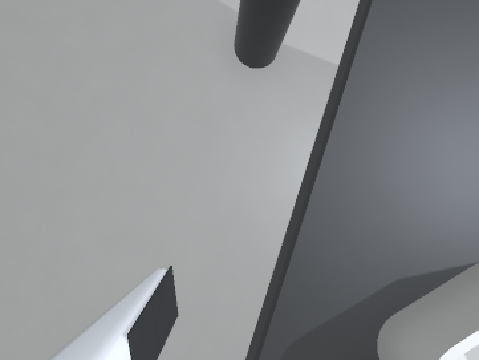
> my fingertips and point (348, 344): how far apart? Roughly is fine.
Approx. 13 centimetres.
